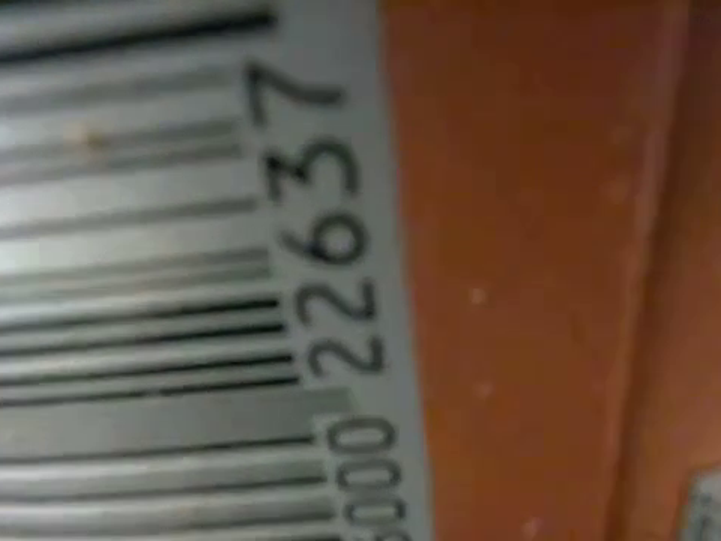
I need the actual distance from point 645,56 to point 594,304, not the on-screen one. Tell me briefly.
roughly 2.5 cm
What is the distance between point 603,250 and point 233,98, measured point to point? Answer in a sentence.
That's roughly 4.1 cm.
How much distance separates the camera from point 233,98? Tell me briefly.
Roughly 4.6 cm.
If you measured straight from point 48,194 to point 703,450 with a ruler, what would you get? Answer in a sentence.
I'd say 8.2 cm.
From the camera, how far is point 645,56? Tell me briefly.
4.4 cm from the camera.
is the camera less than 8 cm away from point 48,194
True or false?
True.
